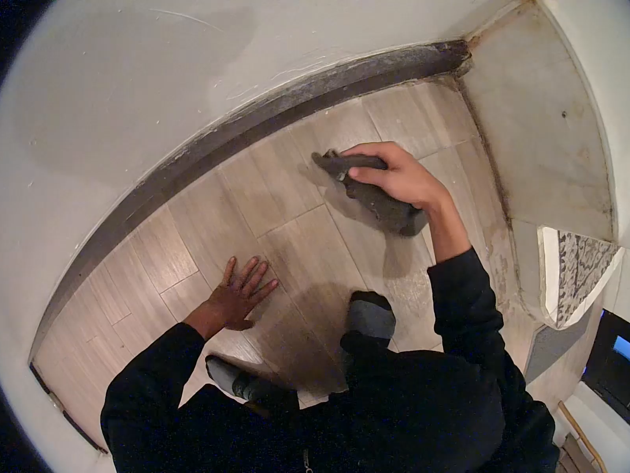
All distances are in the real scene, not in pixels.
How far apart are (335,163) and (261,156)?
0.175 meters

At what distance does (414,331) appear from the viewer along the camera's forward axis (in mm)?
498

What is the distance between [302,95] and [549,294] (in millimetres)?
730

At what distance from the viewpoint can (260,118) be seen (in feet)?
1.139

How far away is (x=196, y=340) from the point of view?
31.9 cm

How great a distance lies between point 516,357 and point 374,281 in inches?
26.81

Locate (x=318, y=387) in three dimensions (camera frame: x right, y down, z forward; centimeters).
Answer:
(0.0, 34.3, 47.7)

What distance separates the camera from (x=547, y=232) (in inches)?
13.96

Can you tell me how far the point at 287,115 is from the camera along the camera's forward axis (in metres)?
0.376

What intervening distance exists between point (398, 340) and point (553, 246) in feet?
1.483

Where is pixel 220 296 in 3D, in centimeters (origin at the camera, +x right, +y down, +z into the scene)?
(-17.5, 10.7, 41.1)

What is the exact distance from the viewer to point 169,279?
482 mm

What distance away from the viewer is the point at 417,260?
0.473 meters

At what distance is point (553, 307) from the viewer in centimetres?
40.1

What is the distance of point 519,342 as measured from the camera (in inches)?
21.41

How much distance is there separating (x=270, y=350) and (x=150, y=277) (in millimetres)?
335

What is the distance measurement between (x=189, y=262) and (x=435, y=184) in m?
0.484

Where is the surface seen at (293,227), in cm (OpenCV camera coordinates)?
(-4.1, -1.7, 46.0)
